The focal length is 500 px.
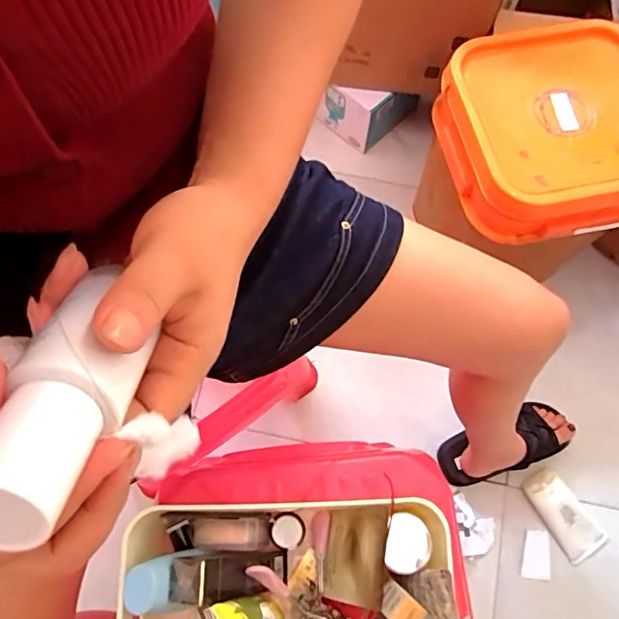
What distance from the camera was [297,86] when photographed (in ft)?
0.845

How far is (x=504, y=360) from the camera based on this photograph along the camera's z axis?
1.712 ft

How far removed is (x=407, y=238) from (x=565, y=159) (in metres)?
0.396

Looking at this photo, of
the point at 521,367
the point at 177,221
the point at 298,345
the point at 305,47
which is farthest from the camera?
the point at 521,367

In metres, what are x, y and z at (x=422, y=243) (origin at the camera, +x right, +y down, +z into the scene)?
(0.109, -0.062, 0.493)

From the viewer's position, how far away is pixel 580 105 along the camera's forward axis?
30.52 inches

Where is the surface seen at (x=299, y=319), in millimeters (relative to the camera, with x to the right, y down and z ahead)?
(-9, 10, 446)

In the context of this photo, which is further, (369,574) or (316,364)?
(316,364)

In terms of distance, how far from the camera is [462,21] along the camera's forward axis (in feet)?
2.997

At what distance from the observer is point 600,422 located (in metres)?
0.976

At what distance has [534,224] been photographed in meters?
0.739

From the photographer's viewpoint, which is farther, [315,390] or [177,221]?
[315,390]

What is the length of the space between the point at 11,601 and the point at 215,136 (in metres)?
0.398

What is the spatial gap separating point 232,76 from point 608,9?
3.155 feet

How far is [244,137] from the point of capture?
9.76 inches

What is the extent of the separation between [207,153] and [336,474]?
0.327 m

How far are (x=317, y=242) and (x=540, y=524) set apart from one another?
74.0cm

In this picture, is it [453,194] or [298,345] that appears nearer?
[298,345]

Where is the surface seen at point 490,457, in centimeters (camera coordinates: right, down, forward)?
(30.0, 24.6, 81.3)

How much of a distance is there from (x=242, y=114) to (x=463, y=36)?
82.7 centimetres

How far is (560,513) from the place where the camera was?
2.844 feet

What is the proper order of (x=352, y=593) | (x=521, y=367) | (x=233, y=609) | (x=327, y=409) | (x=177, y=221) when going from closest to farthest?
(x=177, y=221) → (x=233, y=609) → (x=352, y=593) → (x=521, y=367) → (x=327, y=409)

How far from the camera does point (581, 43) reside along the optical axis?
0.813m
